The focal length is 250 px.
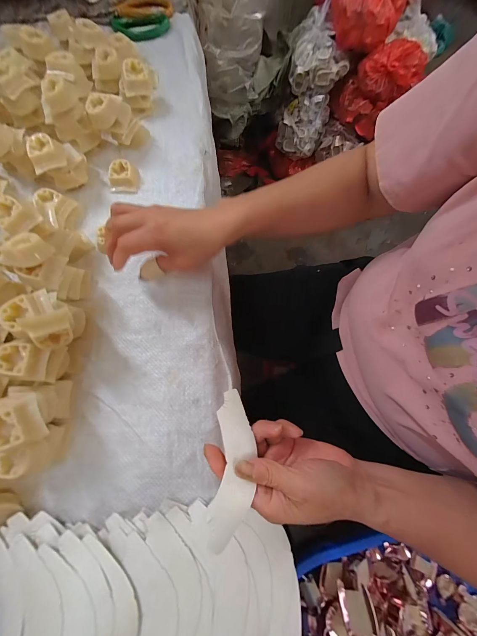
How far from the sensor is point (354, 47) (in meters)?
0.835

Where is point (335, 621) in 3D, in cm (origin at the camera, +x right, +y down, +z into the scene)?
(12.3, 38.5, 32.3)

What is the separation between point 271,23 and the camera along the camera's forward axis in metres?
0.912

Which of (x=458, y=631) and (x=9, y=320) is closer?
(x=9, y=320)

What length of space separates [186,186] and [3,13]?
560mm

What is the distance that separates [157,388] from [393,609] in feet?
1.442

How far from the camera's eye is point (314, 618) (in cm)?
33.1

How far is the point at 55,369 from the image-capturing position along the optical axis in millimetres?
273

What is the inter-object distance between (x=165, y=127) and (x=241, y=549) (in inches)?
20.98

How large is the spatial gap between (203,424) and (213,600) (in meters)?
0.143

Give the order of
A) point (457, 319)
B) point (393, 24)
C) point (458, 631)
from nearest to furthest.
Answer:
1. point (457, 319)
2. point (458, 631)
3. point (393, 24)

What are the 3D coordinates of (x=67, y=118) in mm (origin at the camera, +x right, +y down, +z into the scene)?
(-220, -257, 327)

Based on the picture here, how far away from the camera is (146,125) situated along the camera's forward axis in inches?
14.89

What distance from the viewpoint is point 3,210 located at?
26.6cm

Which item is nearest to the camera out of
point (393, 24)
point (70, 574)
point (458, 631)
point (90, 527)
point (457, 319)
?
point (457, 319)

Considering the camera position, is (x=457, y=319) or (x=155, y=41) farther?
(x=155, y=41)

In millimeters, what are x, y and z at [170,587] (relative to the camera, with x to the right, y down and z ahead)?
(-60, 238, 224)

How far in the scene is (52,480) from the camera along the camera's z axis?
27.1 centimetres

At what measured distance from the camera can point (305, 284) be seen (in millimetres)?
458

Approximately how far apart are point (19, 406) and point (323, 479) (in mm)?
263

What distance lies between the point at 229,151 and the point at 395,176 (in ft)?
3.577

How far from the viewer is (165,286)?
0.314 metres

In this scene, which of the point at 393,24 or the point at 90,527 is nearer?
the point at 90,527
